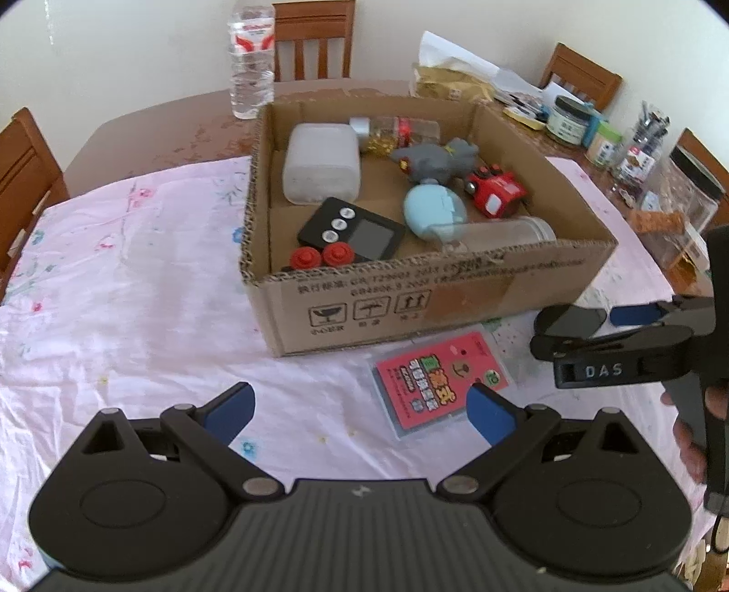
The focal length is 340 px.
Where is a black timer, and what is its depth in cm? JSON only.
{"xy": [373, 235], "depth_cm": 24.6}
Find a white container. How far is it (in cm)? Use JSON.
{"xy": [322, 155], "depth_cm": 25.1}
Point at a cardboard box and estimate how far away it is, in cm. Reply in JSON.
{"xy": [421, 290], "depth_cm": 18.2}
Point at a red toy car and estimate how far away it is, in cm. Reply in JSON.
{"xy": [495, 190], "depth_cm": 25.7}
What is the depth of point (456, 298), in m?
0.20
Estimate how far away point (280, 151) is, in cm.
33.3
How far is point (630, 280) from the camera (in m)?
0.28
